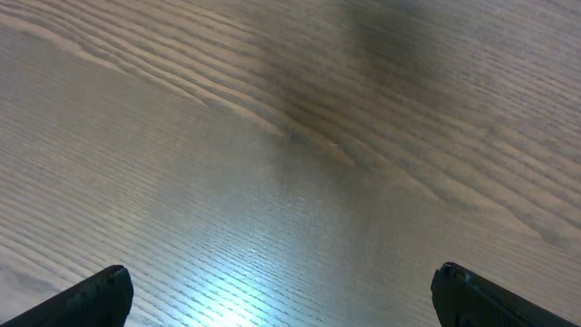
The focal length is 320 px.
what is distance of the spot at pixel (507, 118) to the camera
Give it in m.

around 0.272 metres

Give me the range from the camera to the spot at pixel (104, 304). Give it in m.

around 0.080 metres

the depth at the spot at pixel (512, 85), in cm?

around 27.5 centimetres

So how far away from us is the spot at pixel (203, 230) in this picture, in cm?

around 26.5 centimetres

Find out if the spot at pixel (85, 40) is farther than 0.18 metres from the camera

yes

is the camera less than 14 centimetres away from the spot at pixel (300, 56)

no

